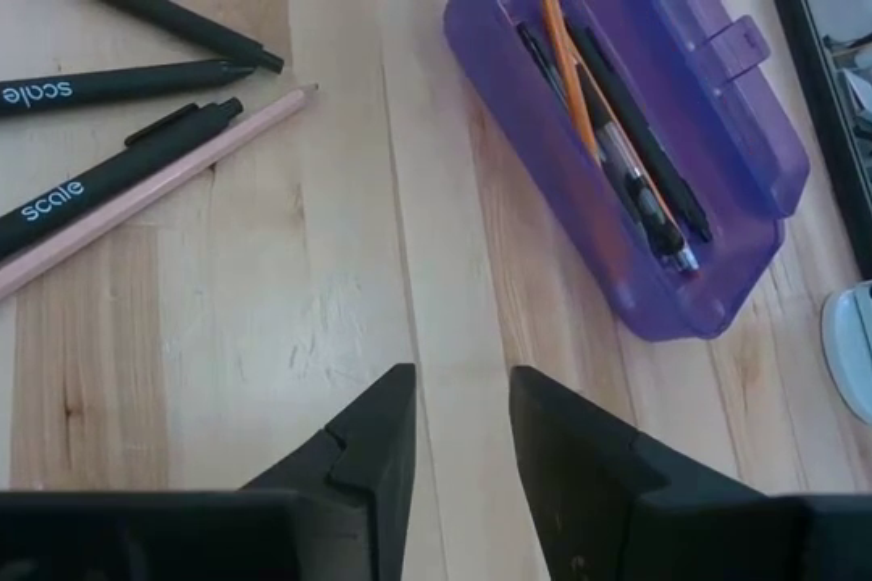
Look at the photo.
For this frame, decide whether the end effector is aligned with the black pen at (x=171, y=137) to within 44 mm. Answer in JSON.
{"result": false}
Estimate the sideways and vertical offset of the purple supply box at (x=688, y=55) from the gripper's line of sight. Measure in mm. Answer in JSON. Count right and up as positive.
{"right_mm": 154, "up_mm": 81}
What forward distance along the approach axis separates the fingertips from the purple supply box in mm? Answer in JSON.
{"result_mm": 249}
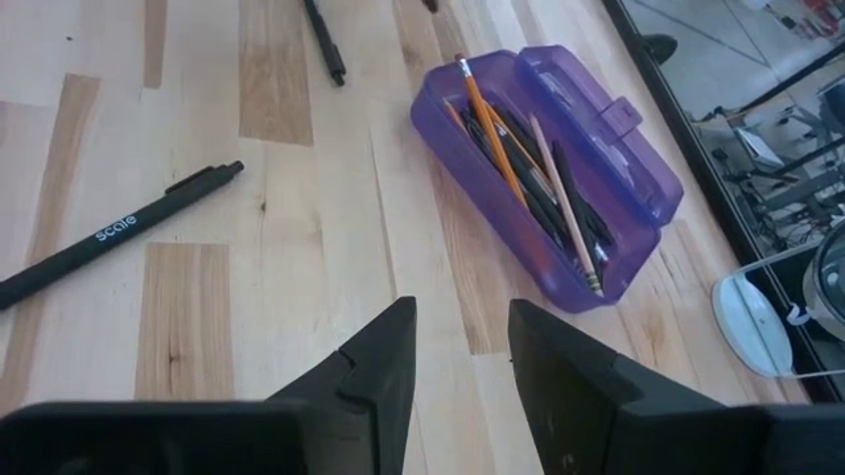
For this frame, decide whether the end effector is aligned with the purple supply box at (x=515, y=91) to within 50 mm. Answer in JSON.
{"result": false}
Estimate the sideways and vertical offset of the black pen at (x=209, y=178) from the gripper's line of sight. Measure in mm. Answer in JSON. Count right and up as positive.
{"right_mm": -129, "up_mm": 5}
What forward distance along the approach axis separates the fingertips from the black pen at (x=209, y=178) in mm? Answer in JSON.
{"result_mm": 136}
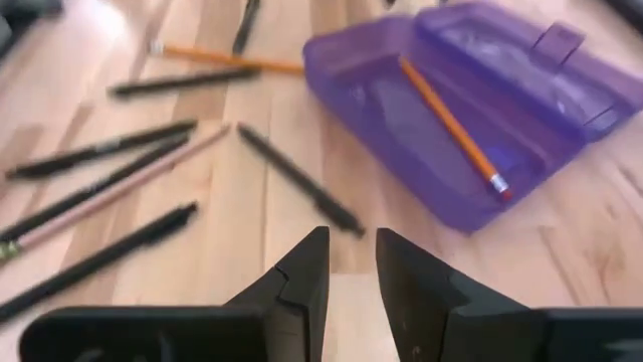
What forward distance along the approach axis separates the fingertips from the orange pencil at (x=480, y=161) in mm? Answer in JSON.
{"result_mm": 161}
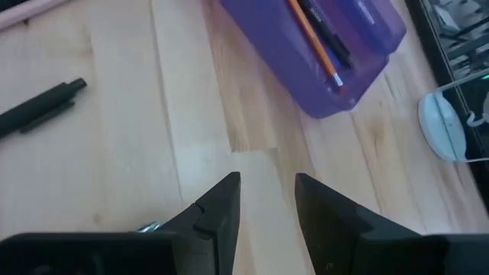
What forward distance along the approach axis separates the fingertips from the black pen at (x=41, y=108) in mm? Answer in JSON.
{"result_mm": 39}
